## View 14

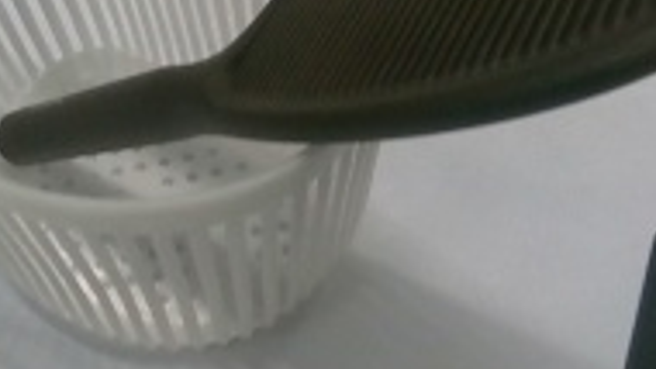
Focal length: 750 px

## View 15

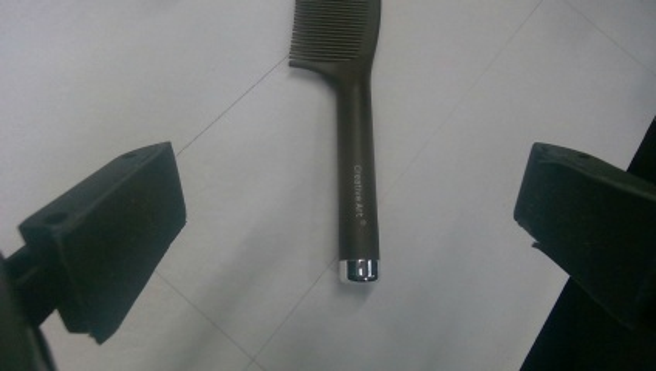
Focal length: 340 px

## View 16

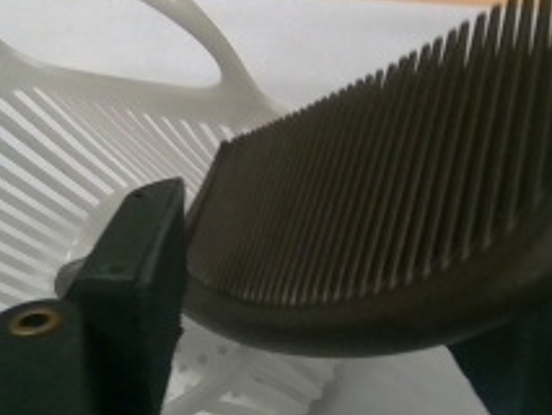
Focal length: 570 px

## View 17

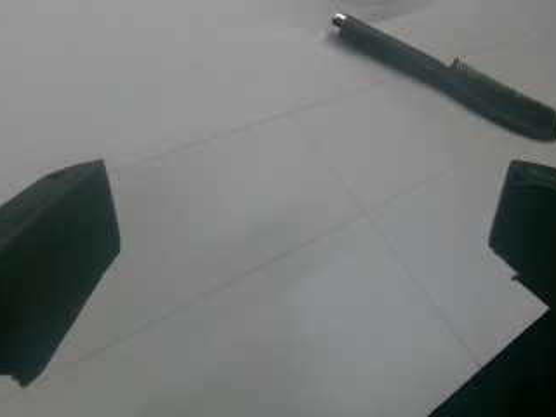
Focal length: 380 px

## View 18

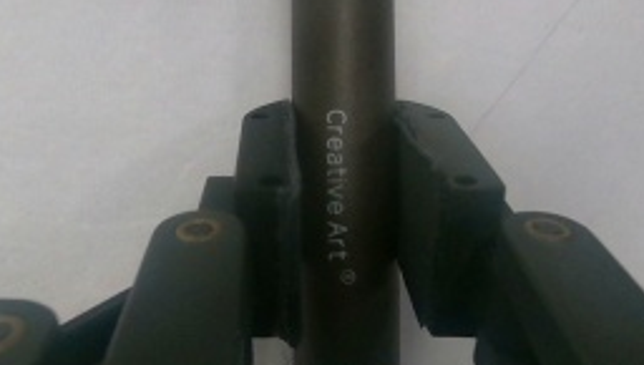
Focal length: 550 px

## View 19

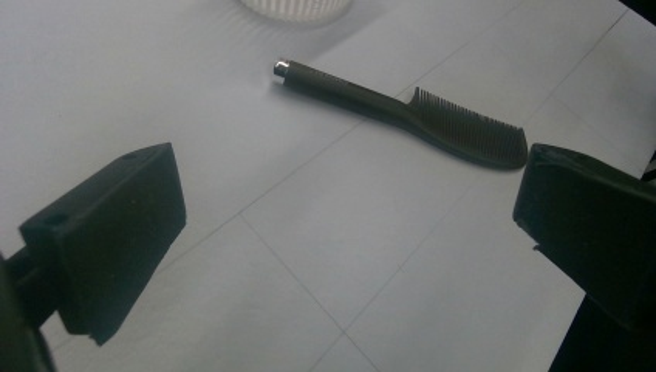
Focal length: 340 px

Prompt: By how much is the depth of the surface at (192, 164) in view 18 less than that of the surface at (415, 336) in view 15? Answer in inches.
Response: 2.2 inches.

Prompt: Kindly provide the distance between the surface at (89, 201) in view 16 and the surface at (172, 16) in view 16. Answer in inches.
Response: 5.6 inches.

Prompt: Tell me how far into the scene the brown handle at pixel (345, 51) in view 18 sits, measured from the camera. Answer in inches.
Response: 3.5 inches.

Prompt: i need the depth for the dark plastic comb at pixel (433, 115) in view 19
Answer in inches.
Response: 10.4 inches.

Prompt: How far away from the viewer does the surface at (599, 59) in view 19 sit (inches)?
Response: 14.6 inches.

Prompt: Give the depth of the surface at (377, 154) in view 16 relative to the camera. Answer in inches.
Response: 3.0 inches.

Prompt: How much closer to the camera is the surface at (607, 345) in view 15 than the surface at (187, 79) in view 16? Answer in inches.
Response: 4.0 inches.

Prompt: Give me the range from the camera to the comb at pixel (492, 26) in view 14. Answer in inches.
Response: 4.8 inches.

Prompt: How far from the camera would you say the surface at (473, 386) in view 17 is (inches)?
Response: 7.9 inches.

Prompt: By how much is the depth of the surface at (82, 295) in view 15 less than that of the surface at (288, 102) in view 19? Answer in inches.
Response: 7.6 inches.

